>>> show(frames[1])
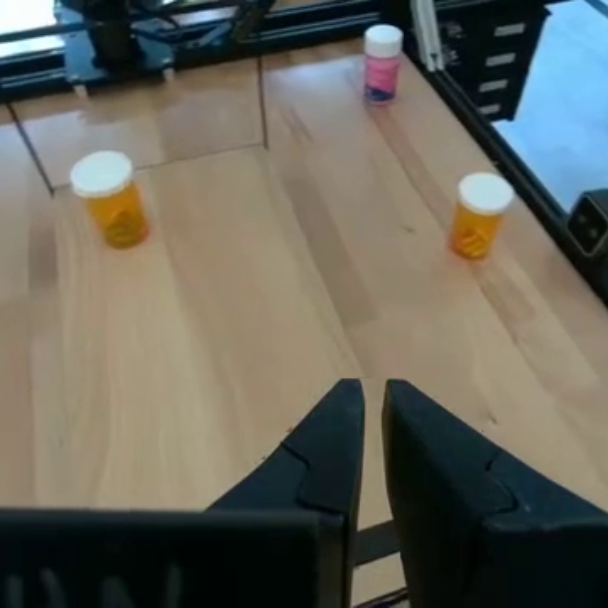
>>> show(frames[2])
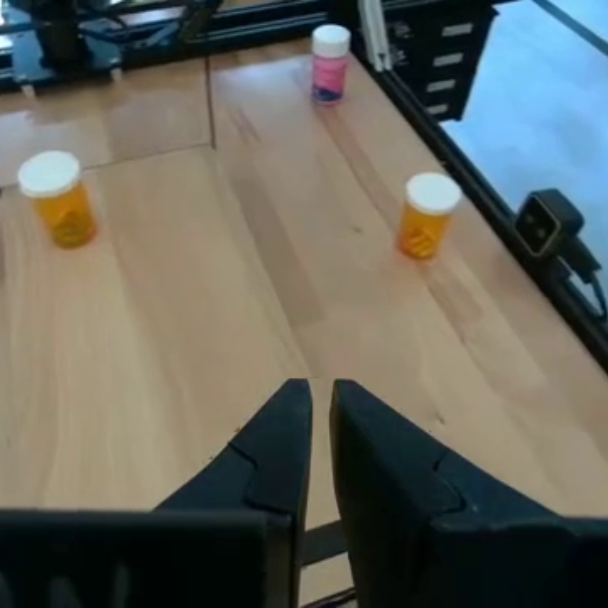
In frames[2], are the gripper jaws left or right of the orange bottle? left
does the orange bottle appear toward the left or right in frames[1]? right
